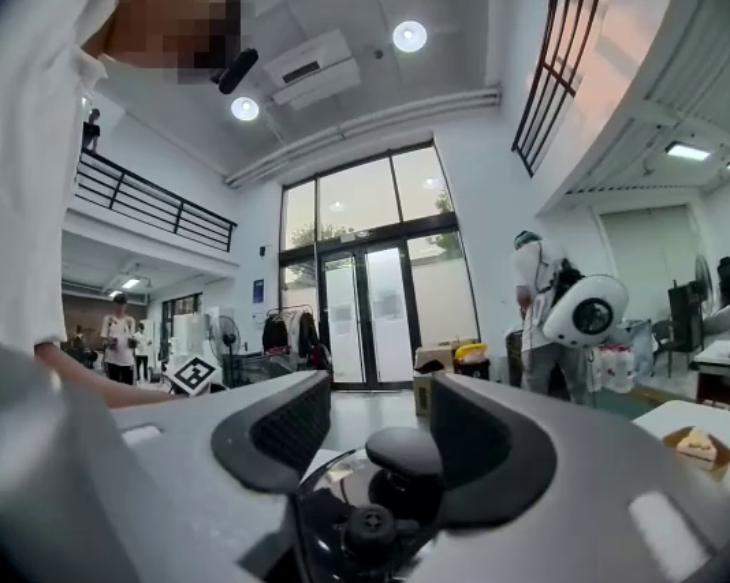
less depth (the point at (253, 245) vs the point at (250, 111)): point at (250, 111)
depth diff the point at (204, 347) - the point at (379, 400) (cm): 92
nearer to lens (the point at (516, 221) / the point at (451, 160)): point at (516, 221)
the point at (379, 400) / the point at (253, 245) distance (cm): 399
